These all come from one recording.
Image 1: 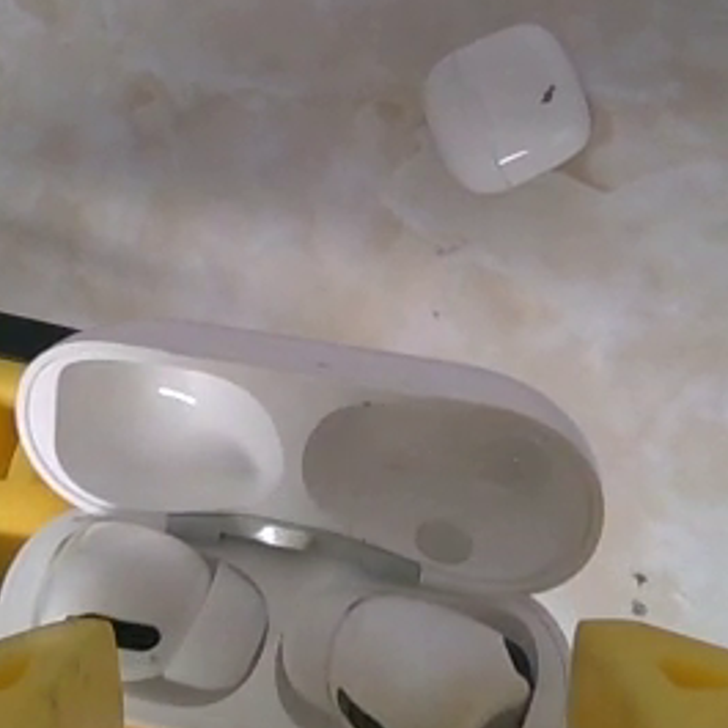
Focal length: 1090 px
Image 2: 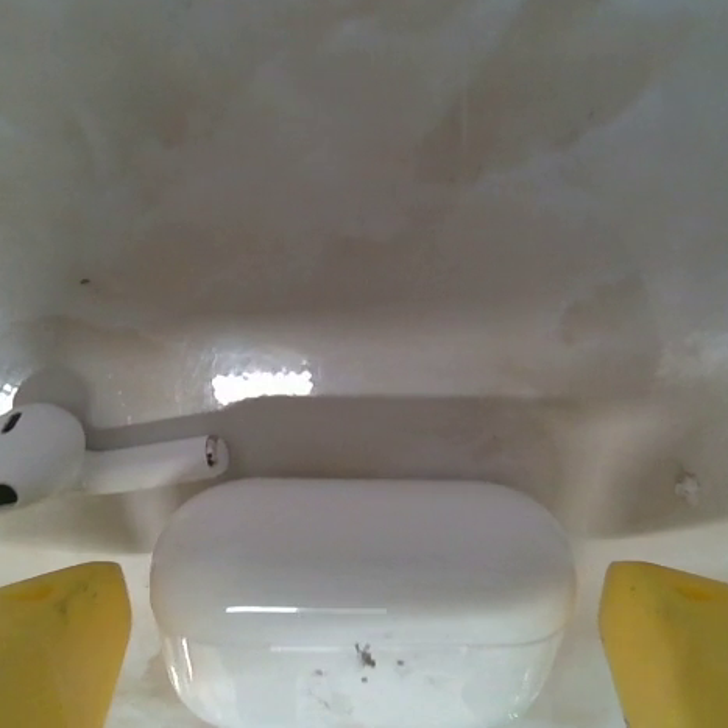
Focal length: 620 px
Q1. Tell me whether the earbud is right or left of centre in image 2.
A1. Left.

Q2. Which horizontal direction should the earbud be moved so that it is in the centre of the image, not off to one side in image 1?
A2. Right.

